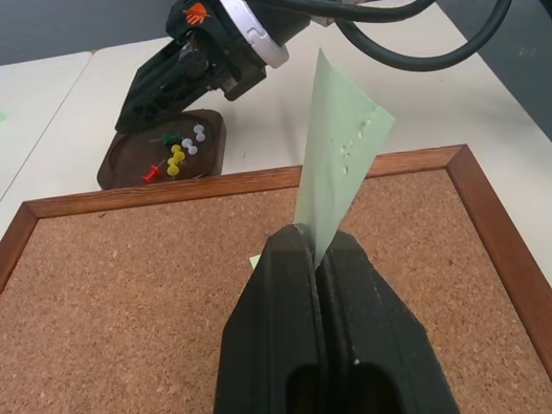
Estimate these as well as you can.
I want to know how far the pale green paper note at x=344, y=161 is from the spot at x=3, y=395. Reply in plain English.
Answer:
Straight line: 19.6 cm.
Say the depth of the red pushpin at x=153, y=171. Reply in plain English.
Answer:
Looks like 28.6 cm.
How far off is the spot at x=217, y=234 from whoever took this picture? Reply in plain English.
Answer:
I'd say 23.5 cm.
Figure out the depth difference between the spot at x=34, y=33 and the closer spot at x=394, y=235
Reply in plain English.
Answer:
Just about 45.3 cm.
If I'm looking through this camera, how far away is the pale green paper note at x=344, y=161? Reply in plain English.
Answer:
Approximately 7.9 cm.
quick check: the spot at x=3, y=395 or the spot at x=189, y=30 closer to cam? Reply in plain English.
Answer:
Should be the spot at x=3, y=395.
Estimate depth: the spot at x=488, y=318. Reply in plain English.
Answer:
Somewhere near 18.1 cm.
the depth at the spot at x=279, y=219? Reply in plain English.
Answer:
Its depth is about 23.6 cm.
